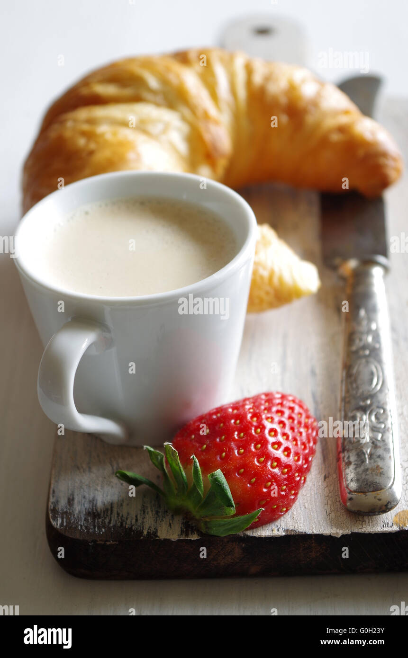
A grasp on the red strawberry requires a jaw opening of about 34 mm.
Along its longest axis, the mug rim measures 66 mm.
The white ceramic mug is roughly 62 mm across.
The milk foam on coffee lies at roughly 302 mm from the camera.
